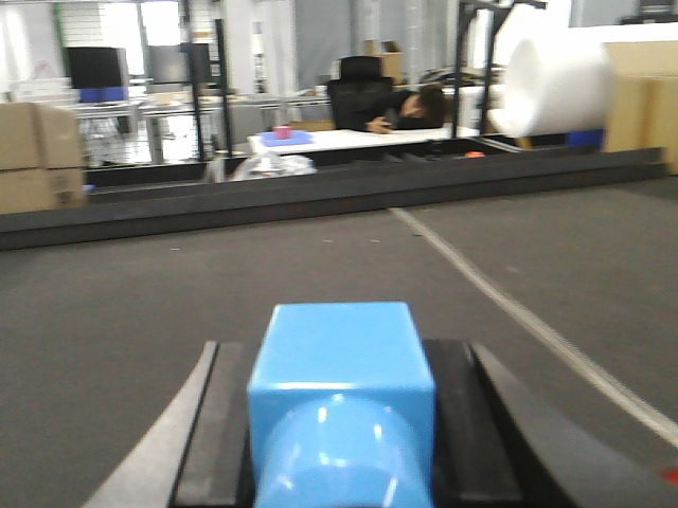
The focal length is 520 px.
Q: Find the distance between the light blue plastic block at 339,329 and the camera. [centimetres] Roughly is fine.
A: 10
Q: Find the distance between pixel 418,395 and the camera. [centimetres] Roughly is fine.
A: 9
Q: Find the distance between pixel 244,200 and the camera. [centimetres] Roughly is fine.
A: 123
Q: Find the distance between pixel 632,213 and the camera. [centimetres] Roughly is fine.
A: 115
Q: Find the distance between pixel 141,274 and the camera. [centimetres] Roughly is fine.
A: 96
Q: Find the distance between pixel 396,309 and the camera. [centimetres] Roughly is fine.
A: 11
